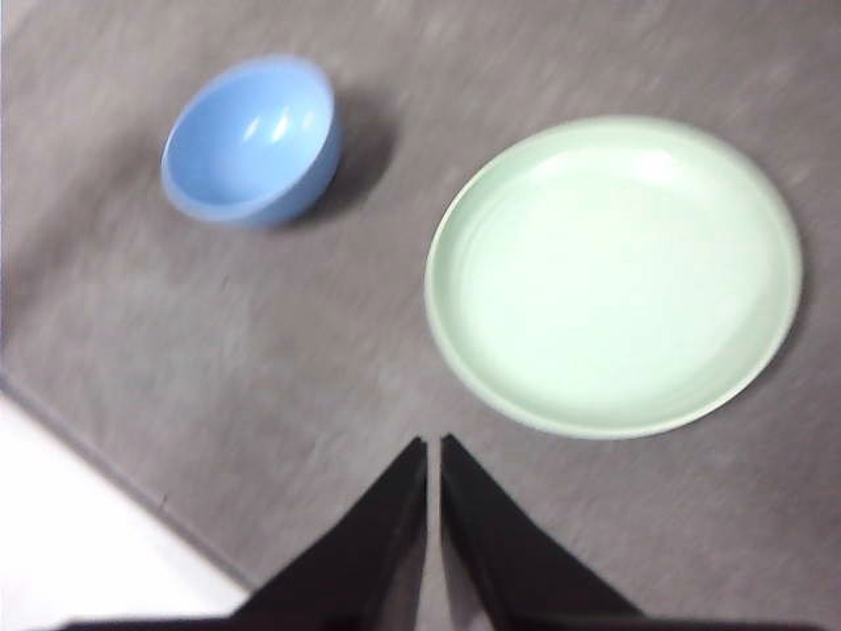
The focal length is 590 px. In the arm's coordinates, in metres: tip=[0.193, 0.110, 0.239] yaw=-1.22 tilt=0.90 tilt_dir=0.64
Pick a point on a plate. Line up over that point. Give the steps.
Plate: pixel (614, 274)
Where the gripper would land: (569, 555)
Gap right in the picture ~ 0.042 m
Gap up in the picture ~ 0.154 m
Picture right, in the arm's axes = (cos(yaw), sin(yaw)) = (cos(-1.22), sin(-1.22)) = (0.344, -0.939)
Picture up, in the arm's axes = (-sin(yaw), cos(yaw)) = (0.939, 0.344)
Move = gap right * picture right + gap up * picture up = 0.042 * (0.344, -0.939) + 0.154 * (0.939, 0.344) = (0.159, 0.014) m
New position = tip + move = (0.193, 0.110) + (0.159, 0.014) = (0.352, 0.124) m
Distance to move = sqrt(0.159**2 + 0.014**2) = 0.160 m
Already lined up (within 0.02 m)? 0.160 >= 0.02, so no
